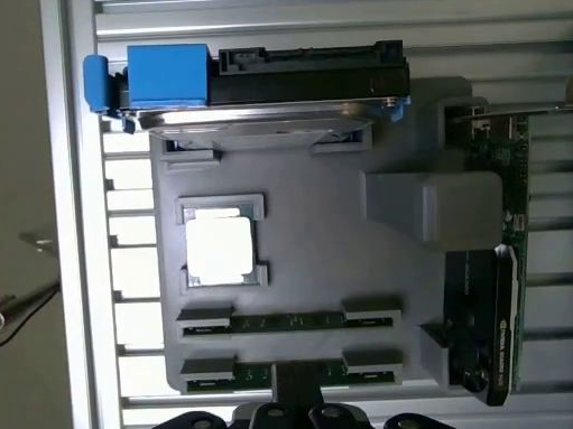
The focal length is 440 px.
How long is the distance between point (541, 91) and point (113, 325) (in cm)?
33.8

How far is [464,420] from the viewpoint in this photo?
32.8 centimetres

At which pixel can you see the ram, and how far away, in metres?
[287, 323], 0.293 metres

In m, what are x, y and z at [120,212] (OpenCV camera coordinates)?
(-0.116, -0.002, 0.302)

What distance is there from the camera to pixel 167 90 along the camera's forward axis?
5.53 inches

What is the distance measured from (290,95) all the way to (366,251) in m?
0.178

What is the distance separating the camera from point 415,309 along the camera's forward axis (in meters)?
0.311

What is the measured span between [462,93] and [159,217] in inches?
8.70

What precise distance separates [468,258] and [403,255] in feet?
0.178

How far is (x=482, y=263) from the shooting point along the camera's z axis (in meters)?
0.244

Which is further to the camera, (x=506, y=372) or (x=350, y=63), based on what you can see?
(x=506, y=372)

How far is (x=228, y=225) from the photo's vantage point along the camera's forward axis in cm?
28.5

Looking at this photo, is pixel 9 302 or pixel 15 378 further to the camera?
pixel 15 378

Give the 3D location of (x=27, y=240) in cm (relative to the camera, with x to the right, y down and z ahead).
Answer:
(-69.5, 7.0, 113.7)

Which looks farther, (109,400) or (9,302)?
(9,302)

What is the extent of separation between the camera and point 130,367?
31.0 cm

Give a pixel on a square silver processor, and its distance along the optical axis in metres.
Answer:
(219, 250), 0.286 metres

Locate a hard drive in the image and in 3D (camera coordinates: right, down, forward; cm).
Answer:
(270,77), at (-0.5, -4.6, 14.7)

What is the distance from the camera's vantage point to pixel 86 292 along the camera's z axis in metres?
0.308

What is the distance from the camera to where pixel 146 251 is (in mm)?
303
